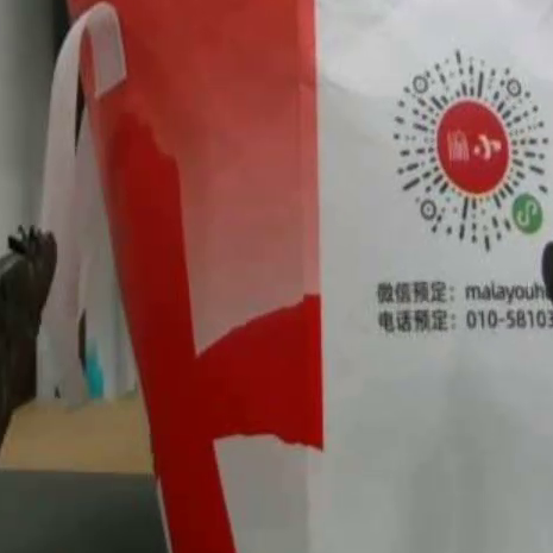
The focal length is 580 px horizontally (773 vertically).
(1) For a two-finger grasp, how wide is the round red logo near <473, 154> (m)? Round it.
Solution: 0.02m
